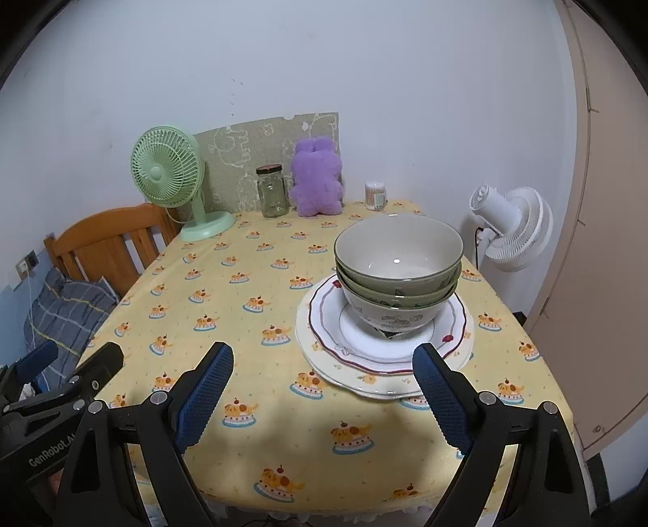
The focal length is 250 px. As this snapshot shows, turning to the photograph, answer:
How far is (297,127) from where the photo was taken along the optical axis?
60.6 cm

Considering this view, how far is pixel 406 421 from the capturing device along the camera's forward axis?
19.9cm

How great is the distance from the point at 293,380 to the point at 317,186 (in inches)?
19.11

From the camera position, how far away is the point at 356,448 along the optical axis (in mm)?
184

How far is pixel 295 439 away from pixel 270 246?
0.40m

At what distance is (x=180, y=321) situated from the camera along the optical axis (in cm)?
34.1

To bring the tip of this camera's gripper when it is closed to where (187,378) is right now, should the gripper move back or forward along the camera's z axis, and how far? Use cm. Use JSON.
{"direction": "back", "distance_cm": 5.1}

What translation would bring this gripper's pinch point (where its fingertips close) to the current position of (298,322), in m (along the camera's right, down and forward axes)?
(-0.027, 0.013, 0.142)

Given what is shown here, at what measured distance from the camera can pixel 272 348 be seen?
0.29 meters

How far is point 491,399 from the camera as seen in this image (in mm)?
64

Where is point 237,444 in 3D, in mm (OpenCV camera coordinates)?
(-81, 158, 190)

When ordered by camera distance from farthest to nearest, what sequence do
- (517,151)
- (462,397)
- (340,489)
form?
(517,151) > (340,489) > (462,397)

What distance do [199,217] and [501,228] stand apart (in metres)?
0.87

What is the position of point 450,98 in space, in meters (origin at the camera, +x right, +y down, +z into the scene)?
(0.392, -0.545, 0.538)

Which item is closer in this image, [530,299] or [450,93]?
[450,93]

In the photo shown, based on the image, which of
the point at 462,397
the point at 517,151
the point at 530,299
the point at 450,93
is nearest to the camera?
the point at 462,397

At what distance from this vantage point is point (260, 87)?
20.86 inches

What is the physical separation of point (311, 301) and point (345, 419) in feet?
0.45

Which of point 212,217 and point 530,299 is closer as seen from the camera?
point 212,217

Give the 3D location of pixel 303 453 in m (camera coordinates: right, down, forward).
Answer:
(-0.016, 0.156, 0.183)

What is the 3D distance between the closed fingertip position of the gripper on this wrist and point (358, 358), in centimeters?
10.1

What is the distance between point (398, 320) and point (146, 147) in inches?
24.08

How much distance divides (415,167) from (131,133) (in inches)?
37.07

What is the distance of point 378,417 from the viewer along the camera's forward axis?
0.21 meters

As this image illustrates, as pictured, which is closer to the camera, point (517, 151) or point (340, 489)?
point (340, 489)

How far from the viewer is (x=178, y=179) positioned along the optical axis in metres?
0.46

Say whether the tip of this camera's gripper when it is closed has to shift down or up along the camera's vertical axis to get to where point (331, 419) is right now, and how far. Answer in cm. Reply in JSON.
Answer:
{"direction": "down", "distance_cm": 9.8}
